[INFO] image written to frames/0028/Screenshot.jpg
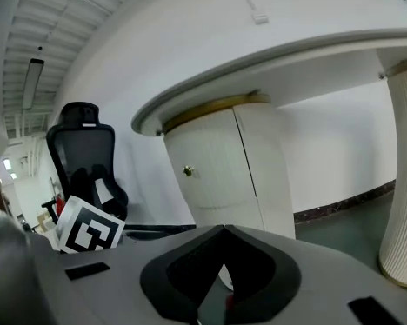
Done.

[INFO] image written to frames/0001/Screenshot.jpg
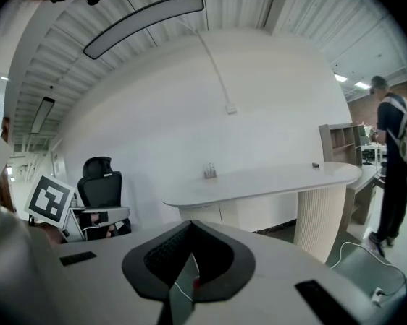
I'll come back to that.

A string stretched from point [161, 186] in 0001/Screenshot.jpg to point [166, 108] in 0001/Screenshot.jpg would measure 76.8 cm.
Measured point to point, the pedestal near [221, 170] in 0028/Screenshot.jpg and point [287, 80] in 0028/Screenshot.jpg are 25.2 cm apart.
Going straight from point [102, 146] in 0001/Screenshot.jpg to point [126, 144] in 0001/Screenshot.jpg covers 42.1 cm.
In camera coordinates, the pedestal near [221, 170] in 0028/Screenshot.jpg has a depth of 29.7 cm.
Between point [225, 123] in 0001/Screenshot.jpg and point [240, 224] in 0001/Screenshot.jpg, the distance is 95.6 cm.
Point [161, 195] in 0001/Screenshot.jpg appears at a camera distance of 100.4 cm.
